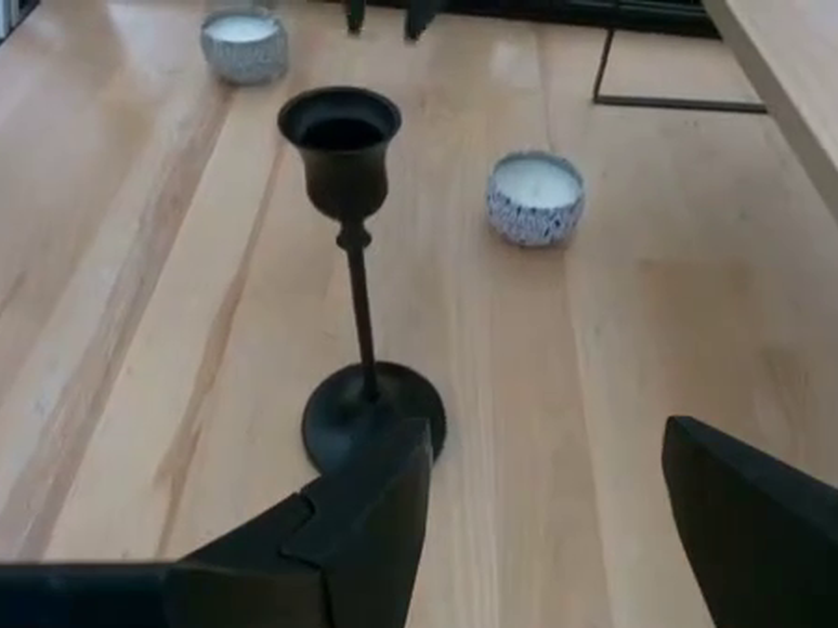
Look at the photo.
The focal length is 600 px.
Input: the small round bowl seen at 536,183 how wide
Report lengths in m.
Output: 0.058 m
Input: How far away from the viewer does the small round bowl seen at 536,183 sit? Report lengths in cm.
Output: 36.5 cm
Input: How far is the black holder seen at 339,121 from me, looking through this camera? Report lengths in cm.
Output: 16.6 cm
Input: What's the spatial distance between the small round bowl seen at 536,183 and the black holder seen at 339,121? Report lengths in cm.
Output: 21.3 cm
